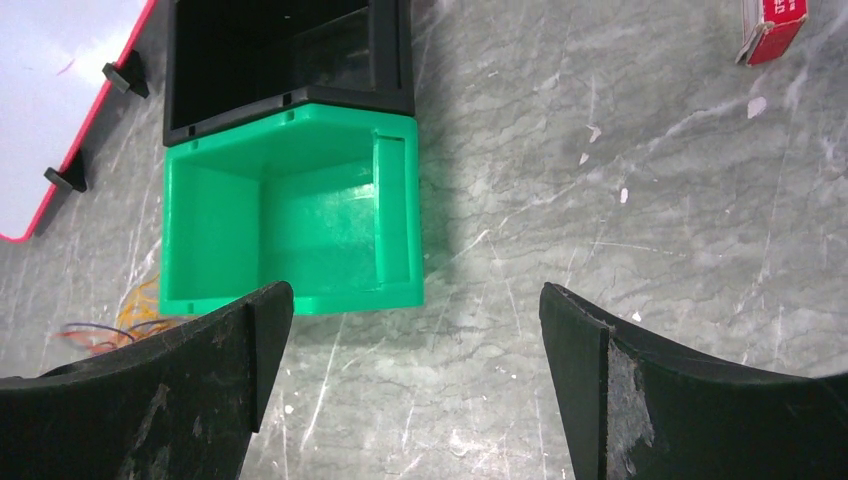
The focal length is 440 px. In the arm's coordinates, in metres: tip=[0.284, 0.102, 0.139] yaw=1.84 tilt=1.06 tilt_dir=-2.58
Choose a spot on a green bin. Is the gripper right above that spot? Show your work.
Green bin: at (190, 230)
Going straight down, the gripper lands at: (522, 290)
Offset right in the image: about -0.225 m
Offset up in the image: about 0.045 m
Image right, in the arm's axes = (cos(yaw), sin(yaw)) = (cos(1.84), sin(1.84)) = (-0.266, 0.964)
Image up, in the arm's axes = (-sin(yaw), cos(yaw)) = (-0.964, -0.266)
Move = offset right * image right + offset up * image up = -0.225 * (-0.266, 0.964) + 0.045 * (-0.964, -0.266) = (0.016, -0.229) m
Goal = tip + move = (0.284, 0.102) + (0.016, -0.229) = (0.300, -0.127) m
Length of the move = sqrt(0.016^2 + (-0.229)^2) = 0.230 m
Lined up (within 0.02 m)? 0.230 >= 0.02, so no
